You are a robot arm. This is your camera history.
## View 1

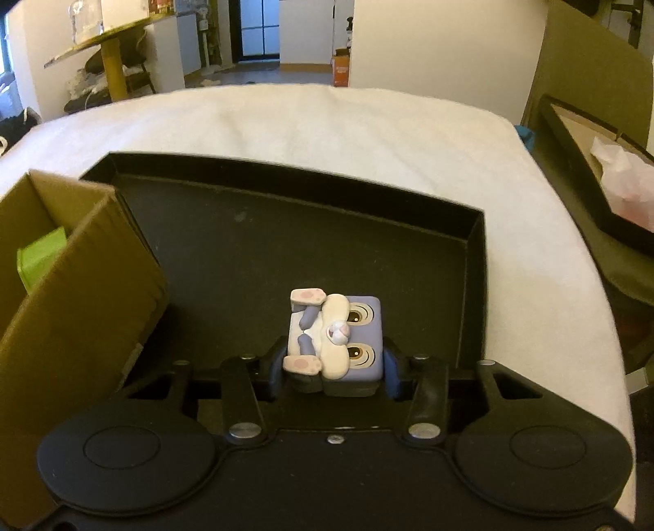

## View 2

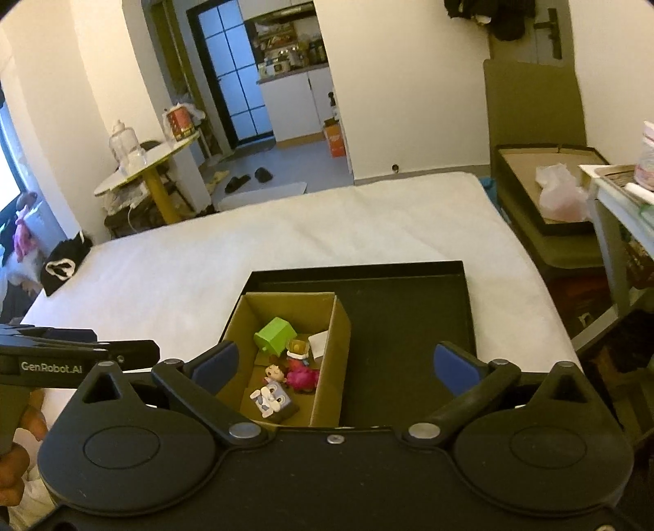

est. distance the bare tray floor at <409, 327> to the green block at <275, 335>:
0.211 meters
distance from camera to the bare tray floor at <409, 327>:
0.472 meters
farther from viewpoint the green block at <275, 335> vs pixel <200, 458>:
the green block at <275, 335>
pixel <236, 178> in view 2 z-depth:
2.376 meters
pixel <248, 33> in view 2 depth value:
2.475 meters
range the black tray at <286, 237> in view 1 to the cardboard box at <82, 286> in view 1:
0.153 meters
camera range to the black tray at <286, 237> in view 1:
0.232 meters
